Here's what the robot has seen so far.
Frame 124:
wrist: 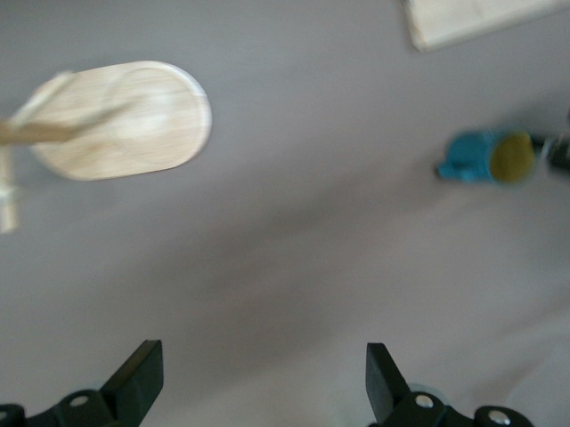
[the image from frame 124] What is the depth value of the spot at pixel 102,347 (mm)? 510 mm
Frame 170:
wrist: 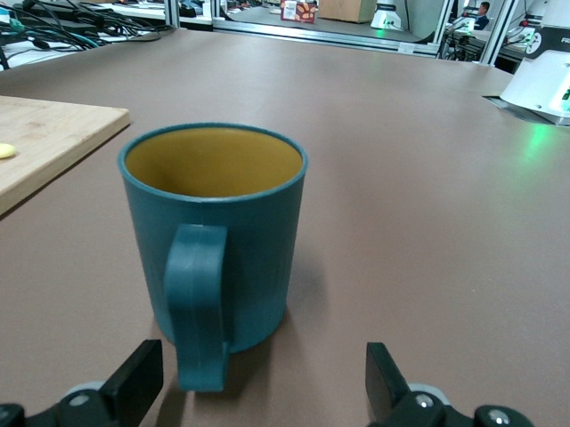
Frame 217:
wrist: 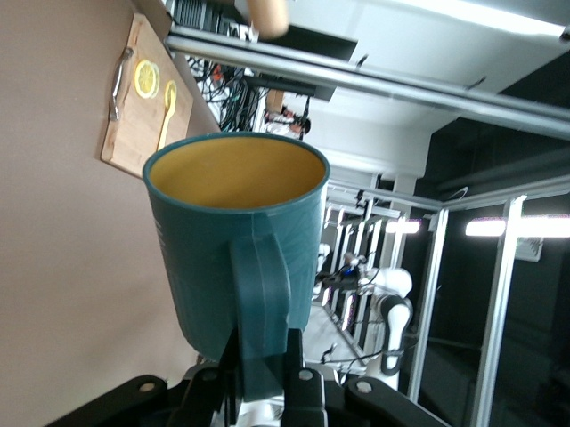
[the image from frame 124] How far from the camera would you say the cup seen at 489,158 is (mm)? 463 mm
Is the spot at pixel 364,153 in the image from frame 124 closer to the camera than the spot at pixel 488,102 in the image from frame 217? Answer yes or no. Yes
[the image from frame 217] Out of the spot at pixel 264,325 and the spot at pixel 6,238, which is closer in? The spot at pixel 264,325
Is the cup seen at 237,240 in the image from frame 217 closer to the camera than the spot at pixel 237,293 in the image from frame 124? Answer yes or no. Yes
